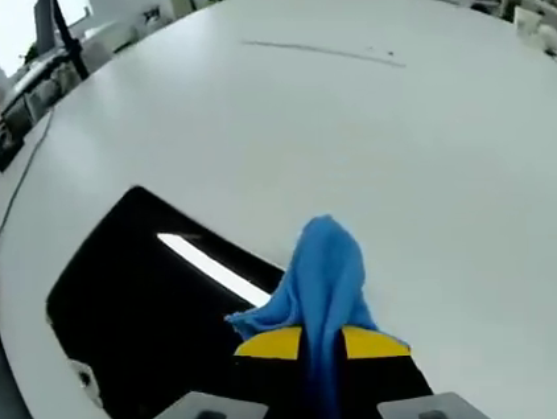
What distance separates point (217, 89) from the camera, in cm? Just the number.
33

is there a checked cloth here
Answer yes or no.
No.

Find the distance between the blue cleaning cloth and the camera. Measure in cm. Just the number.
11

